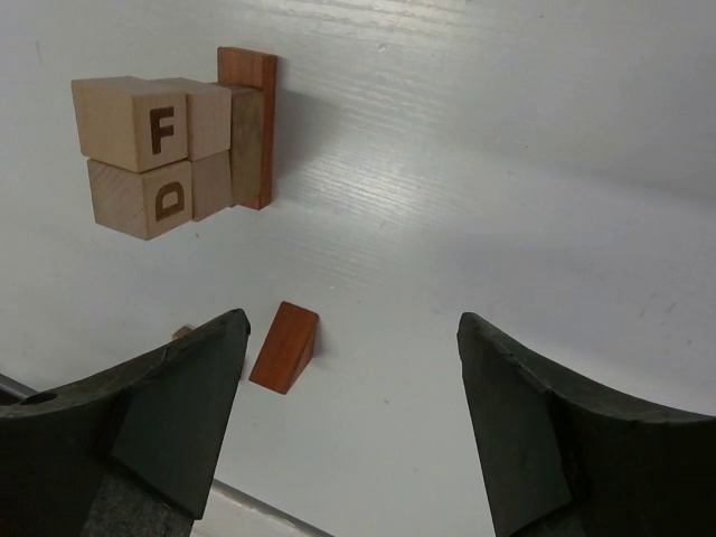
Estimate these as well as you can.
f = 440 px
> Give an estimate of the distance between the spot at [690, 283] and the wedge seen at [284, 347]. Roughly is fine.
Approx. 24 centimetres
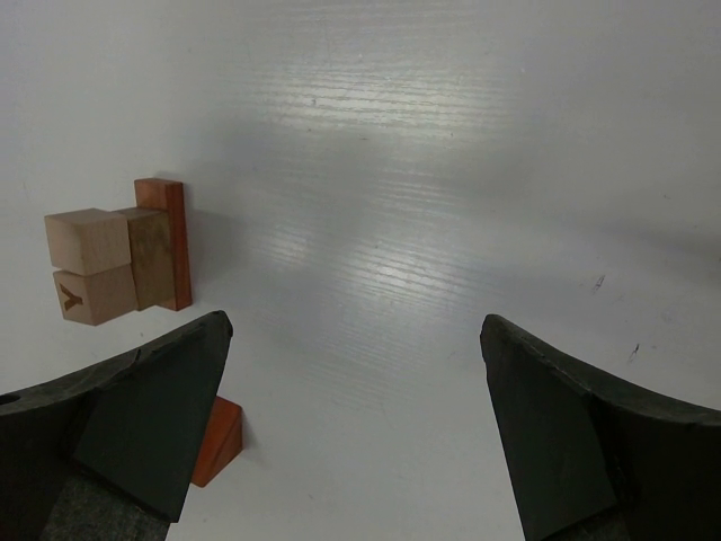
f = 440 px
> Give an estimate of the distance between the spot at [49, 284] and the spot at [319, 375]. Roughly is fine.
Approx. 29 centimetres
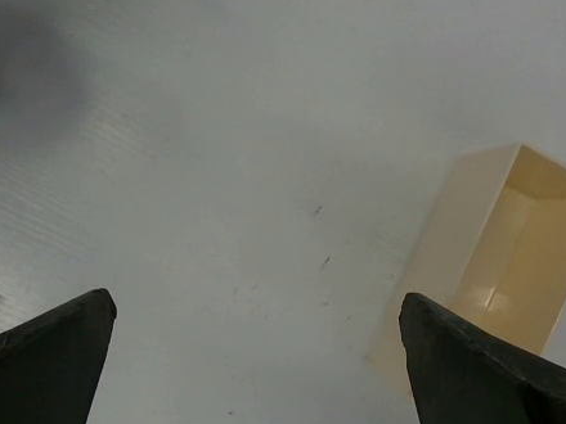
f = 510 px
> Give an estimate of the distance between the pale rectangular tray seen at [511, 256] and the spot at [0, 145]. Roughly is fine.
Approx. 36 centimetres
